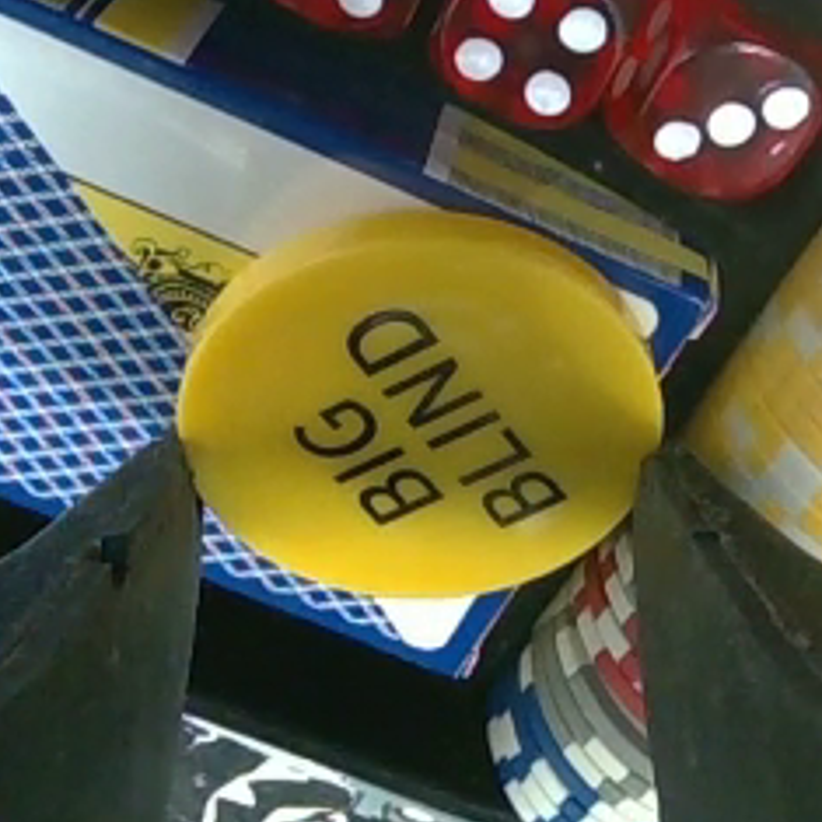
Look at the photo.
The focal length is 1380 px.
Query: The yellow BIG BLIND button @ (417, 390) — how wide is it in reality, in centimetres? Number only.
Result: 4.8
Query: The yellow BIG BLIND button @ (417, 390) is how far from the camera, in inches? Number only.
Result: 5.4
